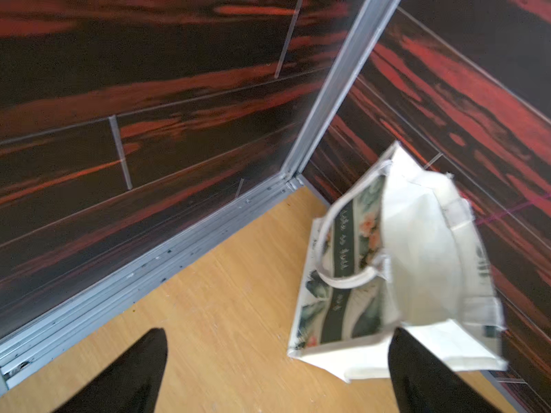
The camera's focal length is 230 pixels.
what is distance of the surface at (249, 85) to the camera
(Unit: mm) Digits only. 319
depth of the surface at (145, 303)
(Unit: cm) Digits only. 37.9
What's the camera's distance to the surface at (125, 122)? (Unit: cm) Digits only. 22.1
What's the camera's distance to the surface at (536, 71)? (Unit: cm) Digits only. 29.1
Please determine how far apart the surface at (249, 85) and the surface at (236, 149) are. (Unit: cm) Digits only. 11.7
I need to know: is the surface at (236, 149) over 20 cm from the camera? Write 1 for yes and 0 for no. 1
